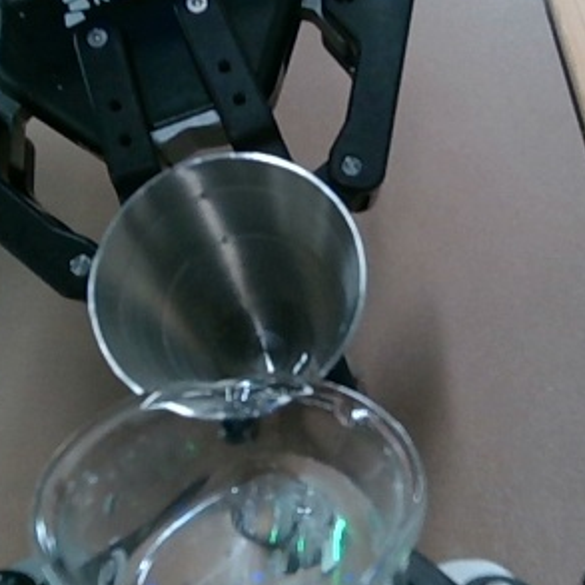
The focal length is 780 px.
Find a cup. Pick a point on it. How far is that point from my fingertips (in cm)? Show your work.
Where the fingertips would meet: pixel (275, 518), depth ≈ 16.4 cm
Cup: pixel (226, 558), depth ≈ 12.2 cm
Ahead = object depth - fingertip depth = 12.2 - 16.4 = -4.2 cm
Right of the fingertips ≈ -0.5 cm
Down from the fingertips ≈ -0.9 cm
Total distance = sqrt(ahead^2 + right^2 + down^2) = sqrt((-4.2)^2 + (-0.5)^2 + (-0.9)^2) = 4.3 cm
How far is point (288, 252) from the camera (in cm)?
16.0
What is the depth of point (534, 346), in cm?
26.3
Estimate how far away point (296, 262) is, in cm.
16.0
